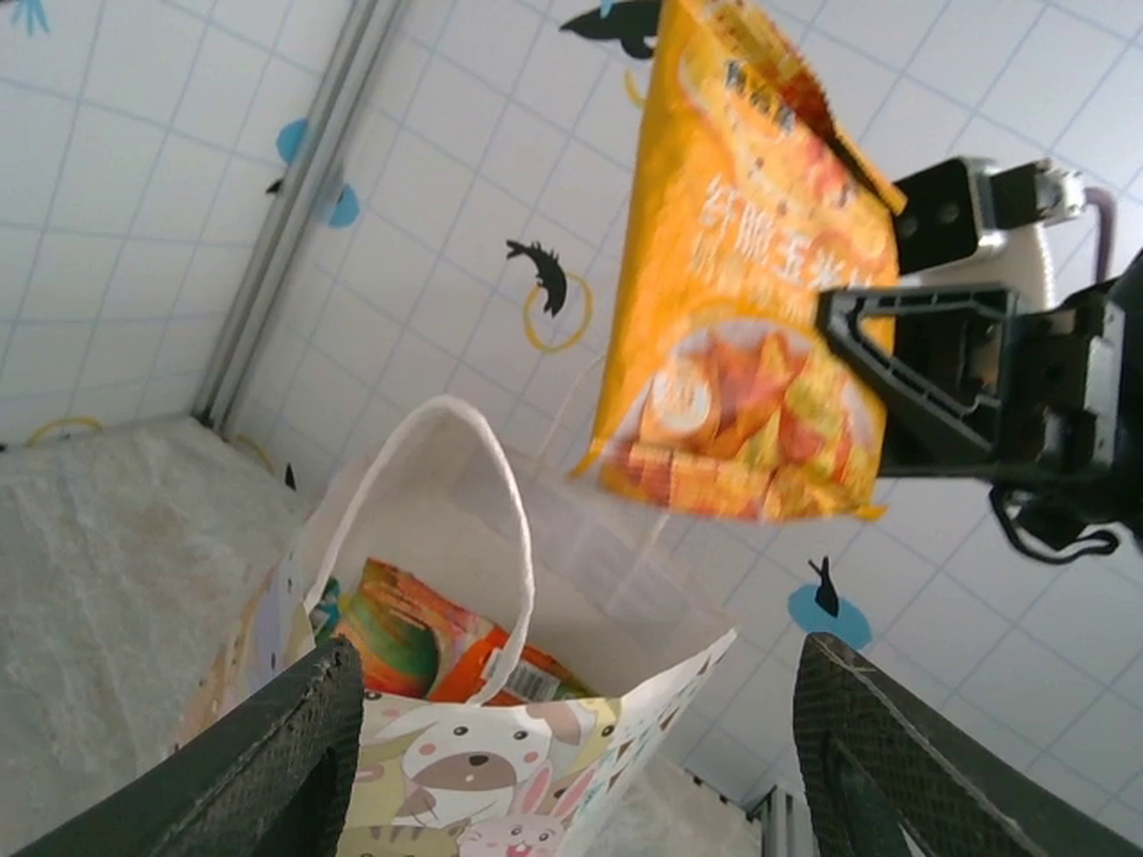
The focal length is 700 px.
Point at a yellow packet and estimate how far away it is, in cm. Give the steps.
Pixel: (733, 415)
Endpoints: (719, 514), (802, 61)
Span in the image = √((802 − 719)² + (514 − 61)²) = 461 px
Physical span ≈ 13.9 cm
Depth = focal length × physical span / span in the image = 700 × 13.9 / 461 = 21.1 cm
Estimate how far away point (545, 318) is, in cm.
68.7
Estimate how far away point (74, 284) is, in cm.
56.1
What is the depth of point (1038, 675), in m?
0.62
